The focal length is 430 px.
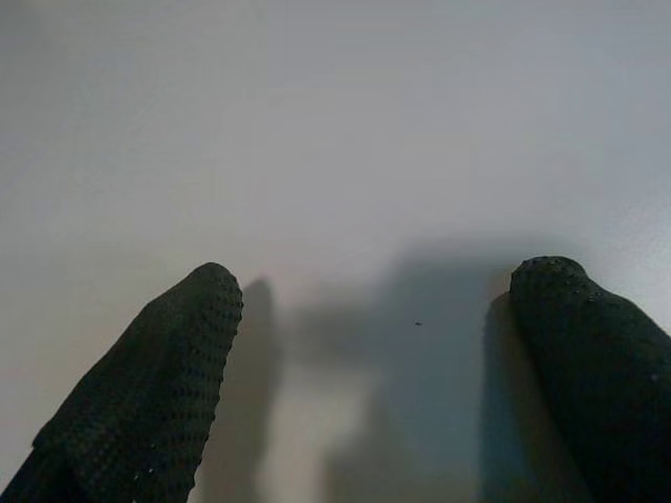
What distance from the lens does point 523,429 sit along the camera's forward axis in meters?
0.094

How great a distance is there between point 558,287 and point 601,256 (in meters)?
0.042

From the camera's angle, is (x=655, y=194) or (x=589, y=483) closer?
(x=589, y=483)

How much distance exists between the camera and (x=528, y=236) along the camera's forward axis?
0.118 m

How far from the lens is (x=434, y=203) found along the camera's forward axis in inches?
5.20

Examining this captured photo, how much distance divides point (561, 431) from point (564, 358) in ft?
0.045

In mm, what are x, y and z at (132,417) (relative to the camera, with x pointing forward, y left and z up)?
(56, 28, -22)

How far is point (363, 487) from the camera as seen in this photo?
0.313 ft

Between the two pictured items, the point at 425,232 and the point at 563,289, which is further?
the point at 425,232

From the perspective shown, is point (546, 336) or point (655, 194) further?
point (655, 194)

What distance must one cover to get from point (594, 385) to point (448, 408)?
40 millimetres

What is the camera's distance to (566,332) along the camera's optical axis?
75mm

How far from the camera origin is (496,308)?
0.363 ft

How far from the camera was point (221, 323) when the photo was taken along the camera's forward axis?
0.087 m

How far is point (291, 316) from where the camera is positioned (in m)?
0.122

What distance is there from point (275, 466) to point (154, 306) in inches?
2.06

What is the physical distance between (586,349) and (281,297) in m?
0.082

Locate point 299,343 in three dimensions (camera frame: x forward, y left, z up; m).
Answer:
(0.117, 0.011, -0.025)

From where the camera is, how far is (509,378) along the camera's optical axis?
0.101m

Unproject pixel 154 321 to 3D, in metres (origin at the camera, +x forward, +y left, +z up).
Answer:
(0.070, 0.030, -0.011)
